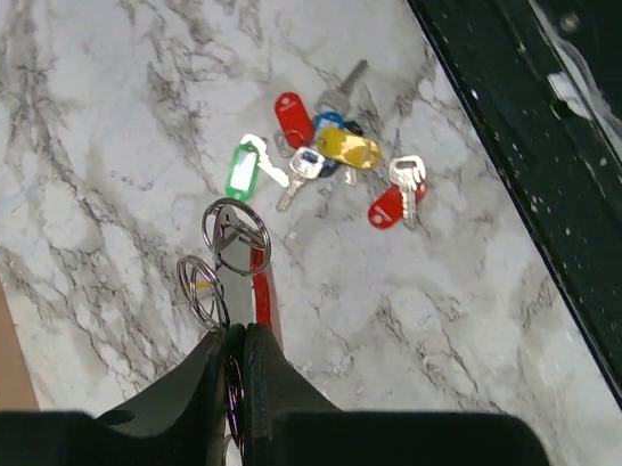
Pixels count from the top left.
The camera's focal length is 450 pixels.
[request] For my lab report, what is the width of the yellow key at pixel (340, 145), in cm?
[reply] 2.1cm
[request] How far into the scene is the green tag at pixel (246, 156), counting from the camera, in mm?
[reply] 356mm.
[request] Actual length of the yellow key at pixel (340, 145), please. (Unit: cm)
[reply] It's 4.8cm long.
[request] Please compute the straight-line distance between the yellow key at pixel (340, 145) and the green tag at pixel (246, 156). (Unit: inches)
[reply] Around 2.9in, point to point.
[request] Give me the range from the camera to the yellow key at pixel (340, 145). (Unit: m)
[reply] I'd say 0.331m.
